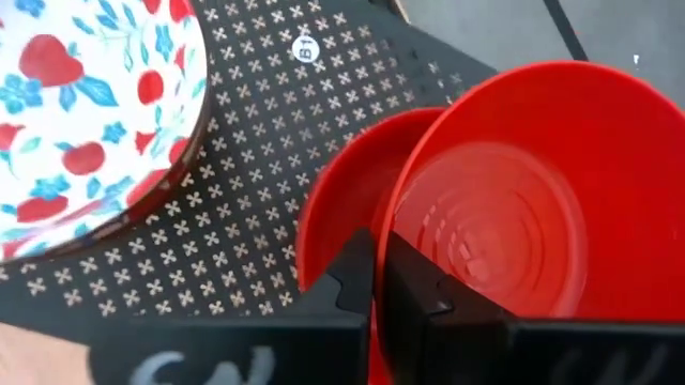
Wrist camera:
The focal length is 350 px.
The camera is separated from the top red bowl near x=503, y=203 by 147 millimetres.
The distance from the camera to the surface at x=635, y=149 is 134 millimetres.
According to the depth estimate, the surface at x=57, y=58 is 147 millimetres from the camera.
